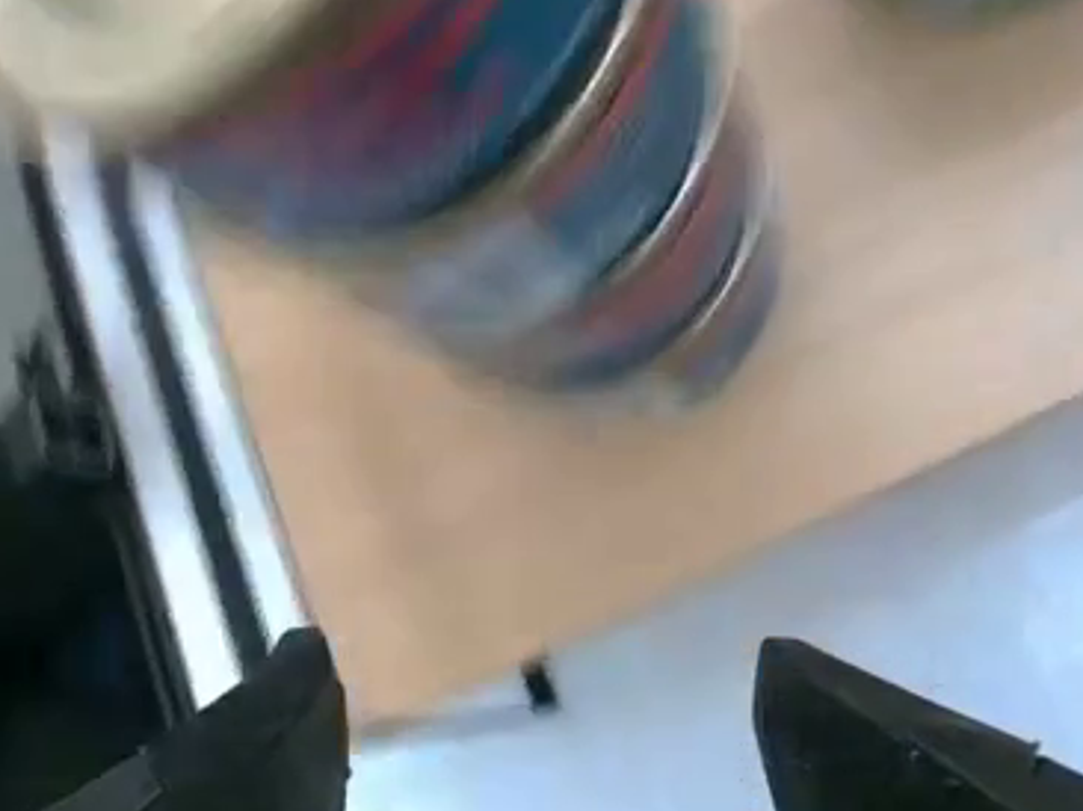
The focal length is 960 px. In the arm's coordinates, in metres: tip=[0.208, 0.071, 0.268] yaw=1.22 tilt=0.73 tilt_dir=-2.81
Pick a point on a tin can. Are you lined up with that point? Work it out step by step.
Tin can: at (498, 264)
Going straight down, the gripper lands at: (867, 689)
Offset right in the image ≈ -0.016 m
Offset up in the image ≈ 0.060 m
Image right, in the arm's axes = (cos(yaw), sin(yaw)) = (cos(1.22), sin(1.22)) = (0.344, 0.939)
Image up, in the arm's axes = (-sin(yaw), cos(yaw)) = (-0.939, 0.344)
Move = offset right × image right + offset up × image up = -0.016 × (0.344, 0.939) + 0.060 × (-0.939, 0.344) = (-0.062, 0.006) m
New position = tip + move = (0.208, 0.071) + (-0.062, 0.006) = (0.146, 0.077) m
Distance to move = √((-0.062)² + 0.006²) = 0.062 m
Lined up (within 0.02 m)? 0.062 ≥ 0.02, so no
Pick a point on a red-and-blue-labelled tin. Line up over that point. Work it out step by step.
Red-and-blue-labelled tin: at (439, 75)
Going straight down, the gripper lands at: (867, 689)
Offset right in the image ≈ -0.006 m
Offset up in the image ≈ 0.068 m
Image right, in the arm's axes = (cos(yaw), sin(yaw)) = (cos(1.22), sin(1.22)) = (0.344, 0.939)
Image up, in the arm's axes = (-sin(yaw), cos(yaw)) = (-0.939, 0.344)
Move = offset right × image right + offset up × image up = -0.006 × (0.344, 0.939) + 0.068 × (-0.939, 0.344) = (-0.066, 0.018) m
New position = tip + move = (0.208, 0.071) + (-0.066, 0.018) = (0.142, 0.089) m
Distance to move = √((-0.066)² + 0.018²) = 0.068 m
Lined up to begin with (within 0.02 m)? 0.068 ≥ 0.02, so no
